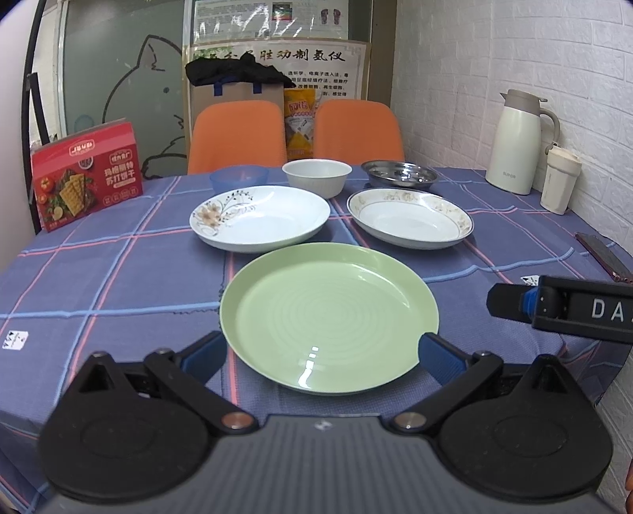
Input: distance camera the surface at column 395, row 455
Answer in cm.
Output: 4.8
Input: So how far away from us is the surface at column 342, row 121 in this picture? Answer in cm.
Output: 101.8
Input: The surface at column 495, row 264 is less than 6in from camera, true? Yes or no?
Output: no
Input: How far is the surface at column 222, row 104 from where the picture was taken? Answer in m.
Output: 0.902
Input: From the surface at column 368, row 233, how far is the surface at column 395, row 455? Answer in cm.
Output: 34.0
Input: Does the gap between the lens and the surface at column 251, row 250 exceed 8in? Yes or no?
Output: yes
